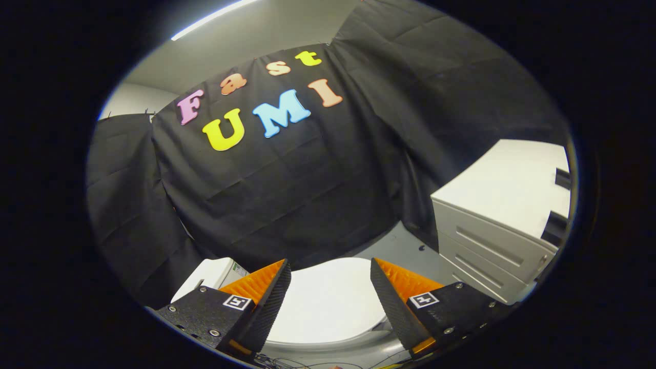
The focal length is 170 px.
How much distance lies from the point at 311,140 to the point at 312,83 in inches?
21.89

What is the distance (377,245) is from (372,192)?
1.416 ft

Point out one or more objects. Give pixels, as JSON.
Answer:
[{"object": "white drawer cabinet", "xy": [496, 226]}, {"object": "white toilet lid", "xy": [328, 303]}]

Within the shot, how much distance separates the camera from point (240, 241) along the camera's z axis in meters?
1.031

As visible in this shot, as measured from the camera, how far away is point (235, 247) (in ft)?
3.341

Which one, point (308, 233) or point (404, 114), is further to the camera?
point (308, 233)

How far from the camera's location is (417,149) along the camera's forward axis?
2.948 feet

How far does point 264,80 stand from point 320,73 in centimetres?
45.1

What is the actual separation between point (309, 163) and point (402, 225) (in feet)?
2.784

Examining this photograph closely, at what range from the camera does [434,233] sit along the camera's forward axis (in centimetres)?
87.0

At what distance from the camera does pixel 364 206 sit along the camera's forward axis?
119.1 cm

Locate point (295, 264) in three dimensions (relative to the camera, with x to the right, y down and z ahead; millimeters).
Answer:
(-281, 634, 1139)

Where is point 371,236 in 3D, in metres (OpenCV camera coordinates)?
(0.297, 0.396, 1.228)

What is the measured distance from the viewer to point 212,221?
96.5 centimetres

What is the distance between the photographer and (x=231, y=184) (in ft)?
3.298

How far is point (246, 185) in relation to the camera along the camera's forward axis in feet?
3.379

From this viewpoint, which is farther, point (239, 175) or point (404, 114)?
point (239, 175)

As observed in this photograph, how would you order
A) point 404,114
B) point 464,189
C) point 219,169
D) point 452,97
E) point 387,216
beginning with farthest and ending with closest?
point 387,216 → point 219,169 → point 404,114 → point 452,97 → point 464,189
